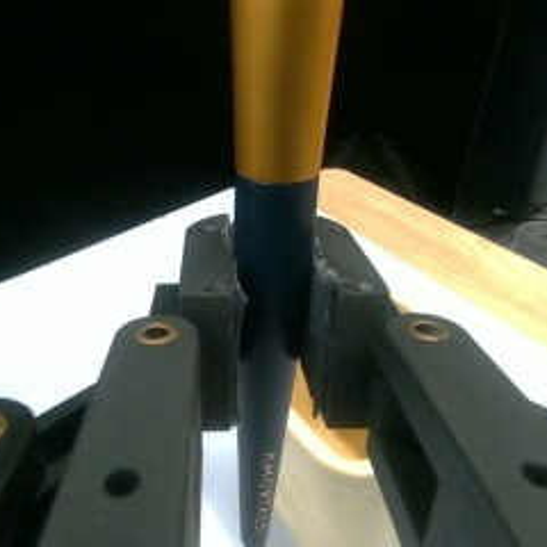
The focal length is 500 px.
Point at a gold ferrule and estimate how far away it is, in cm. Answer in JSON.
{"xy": [283, 28], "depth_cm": 6.7}
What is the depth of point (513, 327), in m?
0.371
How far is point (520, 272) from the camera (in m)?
0.418
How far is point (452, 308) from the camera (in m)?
0.369
